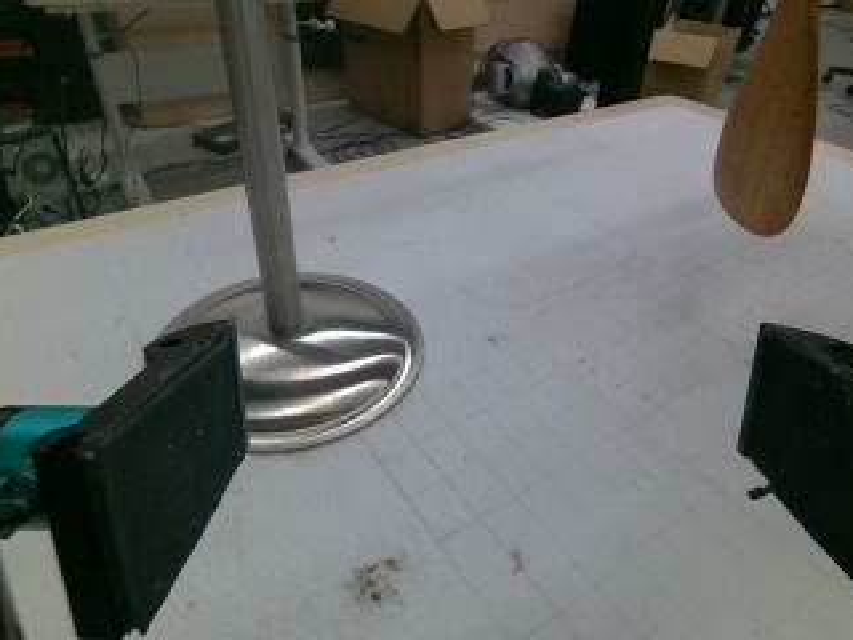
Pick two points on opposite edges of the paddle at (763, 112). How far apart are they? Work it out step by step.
Actual size: about 4.3 cm
Edges: (732, 106), (813, 122)
Size in pixels = sqrt((813 - 732)^2 + (122 - 106)^2) = 83 px
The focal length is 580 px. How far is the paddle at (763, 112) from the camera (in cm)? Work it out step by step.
Depth = focal length * actual size / size in pixels = 580 * 4.3 / 83 = 30.0 cm
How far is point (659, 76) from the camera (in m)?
2.451
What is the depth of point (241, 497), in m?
0.248
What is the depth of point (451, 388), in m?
0.306
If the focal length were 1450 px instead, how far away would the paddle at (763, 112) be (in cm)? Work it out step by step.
Depth = focal length * actual size / size in pixels = 1450 * 4.3 / 83 = 75.1 cm
